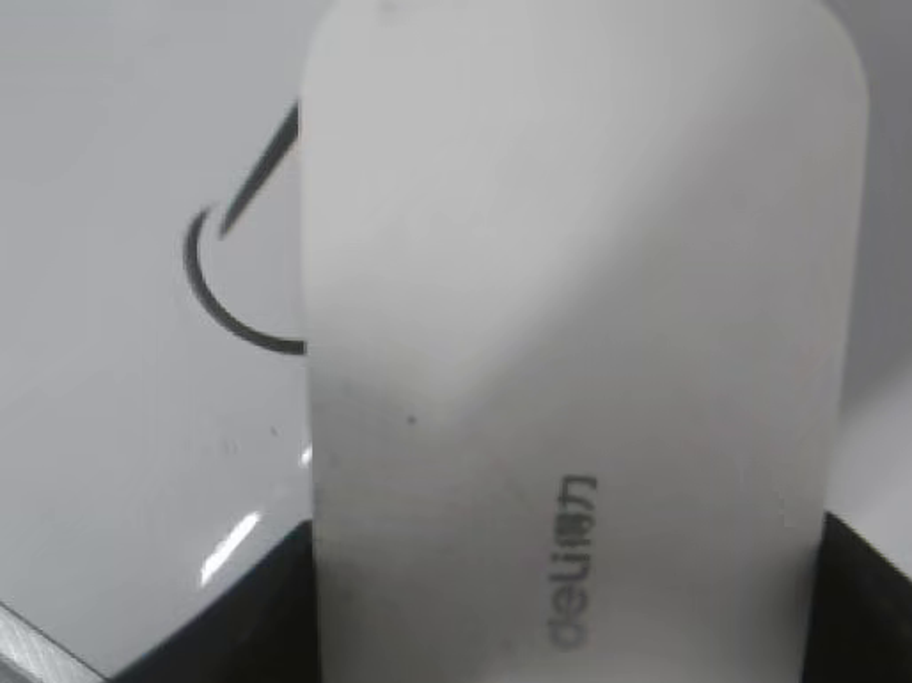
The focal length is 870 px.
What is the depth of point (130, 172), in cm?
17.8
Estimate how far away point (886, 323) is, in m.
0.176
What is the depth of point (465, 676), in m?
0.114
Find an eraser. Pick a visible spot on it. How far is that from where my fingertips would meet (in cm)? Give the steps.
Where the fingertips would meet: at (563, 576), depth ≈ 12.1 cm
Eraser: at (568, 355), depth ≈ 10.5 cm
Forward = object depth - fingertip depth = 10.5 - 12.1 = -1.6 cm
Right of the fingertips ≈ 0.1 cm
Down from the fingertips ≈ -3.0 cm
Total distance = √(forward² + right² + down²) = √((-1.6)² + 0.1² + (-3.0)²) = 3.4 cm
